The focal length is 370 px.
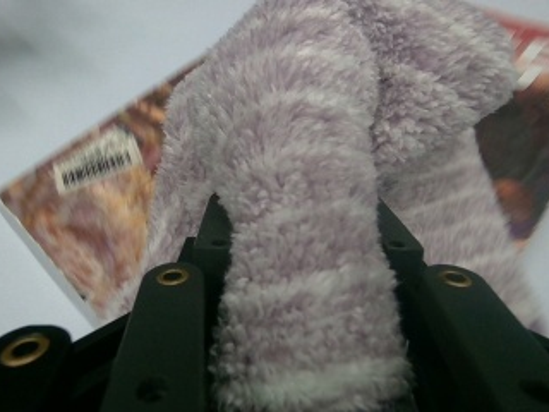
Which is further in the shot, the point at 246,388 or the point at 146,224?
the point at 146,224

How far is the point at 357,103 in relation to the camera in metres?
0.083

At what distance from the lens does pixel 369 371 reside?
6.2 centimetres

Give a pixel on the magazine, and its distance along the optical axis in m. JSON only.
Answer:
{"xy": [95, 206], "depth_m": 0.161}

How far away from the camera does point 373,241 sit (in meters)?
0.073

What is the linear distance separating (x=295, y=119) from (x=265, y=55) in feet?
0.065

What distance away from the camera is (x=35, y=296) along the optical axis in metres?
0.145

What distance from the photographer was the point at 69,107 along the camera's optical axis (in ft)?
0.678

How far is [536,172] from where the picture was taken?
0.156 meters

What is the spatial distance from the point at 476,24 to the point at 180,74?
0.158m

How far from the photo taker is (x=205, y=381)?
1.99 inches

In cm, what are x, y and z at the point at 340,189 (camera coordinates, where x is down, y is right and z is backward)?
(-0.3, 1.3, -7.3)

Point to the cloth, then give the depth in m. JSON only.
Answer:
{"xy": [302, 215], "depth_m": 0.071}

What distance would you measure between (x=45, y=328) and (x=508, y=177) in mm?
169

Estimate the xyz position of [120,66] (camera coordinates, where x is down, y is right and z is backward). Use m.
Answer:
(-0.087, -0.095, -0.226)

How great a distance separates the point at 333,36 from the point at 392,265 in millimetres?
53

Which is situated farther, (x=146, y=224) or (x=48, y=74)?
(x=48, y=74)

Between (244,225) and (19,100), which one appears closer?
(244,225)

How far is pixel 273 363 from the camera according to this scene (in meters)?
0.061
